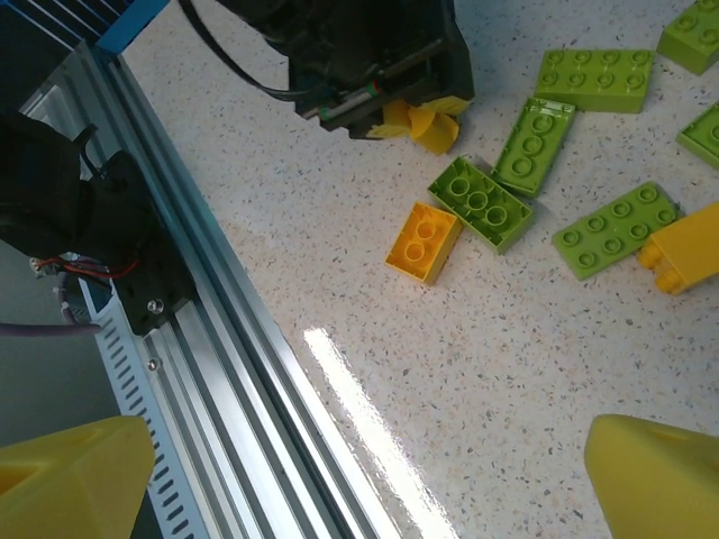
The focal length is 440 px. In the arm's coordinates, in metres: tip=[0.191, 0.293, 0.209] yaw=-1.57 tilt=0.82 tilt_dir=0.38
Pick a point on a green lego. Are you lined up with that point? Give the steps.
Green lego: at (482, 202)
Going straight down, the gripper lands at: (486, 414)
Error right in the picture ≈ 0.010 m
Error up in the picture ≈ 0.135 m
Picture right, in the arm's axes = (cos(yaw), sin(yaw)) = (cos(-1.57), sin(-1.57)) = (0.001, -1.000)
Picture up, in the arm's axes = (-sin(yaw), cos(yaw)) = (1.000, 0.001)
Move = error right × picture right + error up × picture up = 0.010 × (0.001, -1.000) + 0.135 × (1.000, 0.001) = (0.135, -0.010) m
New position = tip + move = (0.191, 0.293) + (0.135, -0.010) = (0.326, 0.283) m
Distance to move = √(0.135² + (-0.010)²) = 0.135 m
Lined up (within 0.02 m)? 0.135 ≥ 0.02, so no
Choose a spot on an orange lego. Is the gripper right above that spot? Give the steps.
Orange lego: at (424, 240)
Going straight down, the gripper lands at: (486, 414)
Error right in the picture ≈ -0.029 m
Error up in the picture ≈ 0.110 m
Picture right, in the arm's axes = (cos(yaw), sin(yaw)) = (cos(-1.57), sin(-1.57)) = (0.001, -1.000)
Picture up, in the arm's axes = (-sin(yaw), cos(yaw)) = (1.000, 0.001)
Move = error right × picture right + error up × picture up = -0.029 × (0.001, -1.000) + 0.110 × (1.000, 0.001) = (0.110, 0.029) m
New position = tip + move = (0.191, 0.293) + (0.110, 0.029) = (0.301, 0.322) m
Distance to move = √(0.110² + 0.029²) = 0.114 m
Lined up (within 0.02 m)? 0.114 ≥ 0.02, so no
